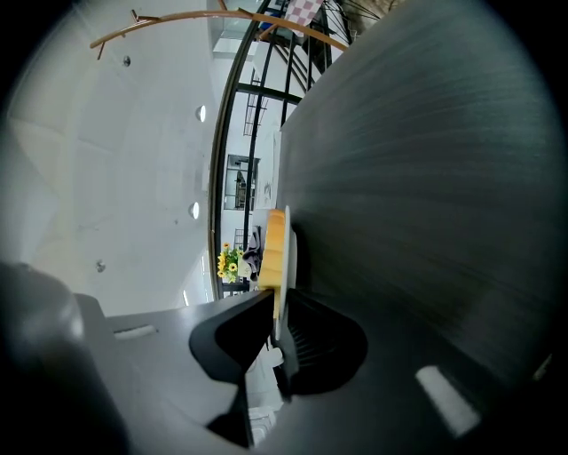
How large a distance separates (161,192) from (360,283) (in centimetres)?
474.1

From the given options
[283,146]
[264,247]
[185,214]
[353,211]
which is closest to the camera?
[353,211]

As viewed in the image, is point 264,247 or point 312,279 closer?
point 312,279

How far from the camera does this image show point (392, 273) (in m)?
0.061

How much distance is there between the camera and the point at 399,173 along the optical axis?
5.8 cm

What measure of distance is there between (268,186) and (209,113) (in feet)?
19.689

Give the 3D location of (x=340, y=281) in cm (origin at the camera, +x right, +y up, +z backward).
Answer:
(5.0, -4.5, -10.1)

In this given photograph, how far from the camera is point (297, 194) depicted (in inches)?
7.49

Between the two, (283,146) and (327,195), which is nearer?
(327,195)

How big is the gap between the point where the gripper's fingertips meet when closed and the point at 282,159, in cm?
24.6

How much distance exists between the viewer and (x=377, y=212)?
2.89 inches

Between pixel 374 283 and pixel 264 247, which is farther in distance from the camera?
pixel 264 247

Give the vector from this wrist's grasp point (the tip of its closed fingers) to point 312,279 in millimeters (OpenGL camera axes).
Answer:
(43, -6, -34)

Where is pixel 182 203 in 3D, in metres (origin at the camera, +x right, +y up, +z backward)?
(-3.496, 0.822, -4.188)

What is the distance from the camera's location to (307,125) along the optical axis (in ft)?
0.532

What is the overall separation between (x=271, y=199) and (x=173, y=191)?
195.55 inches

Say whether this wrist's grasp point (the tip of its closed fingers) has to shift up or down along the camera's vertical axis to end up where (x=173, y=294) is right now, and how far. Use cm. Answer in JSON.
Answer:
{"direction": "down", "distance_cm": 143.5}

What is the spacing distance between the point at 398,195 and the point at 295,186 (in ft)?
0.491

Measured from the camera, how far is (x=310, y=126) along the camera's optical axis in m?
0.156

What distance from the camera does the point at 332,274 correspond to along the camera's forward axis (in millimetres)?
111

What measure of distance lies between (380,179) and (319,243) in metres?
0.081

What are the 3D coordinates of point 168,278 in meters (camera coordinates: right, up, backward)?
(-2.658, -1.254, -2.542)

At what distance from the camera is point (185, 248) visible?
3999 millimetres

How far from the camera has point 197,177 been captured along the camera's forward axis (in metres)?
5.025

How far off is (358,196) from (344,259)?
49mm

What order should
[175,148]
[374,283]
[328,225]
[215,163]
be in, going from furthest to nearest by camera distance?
[175,148] > [215,163] > [328,225] > [374,283]

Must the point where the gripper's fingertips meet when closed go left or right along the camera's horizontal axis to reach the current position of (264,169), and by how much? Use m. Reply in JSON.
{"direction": "left", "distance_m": 0.037}
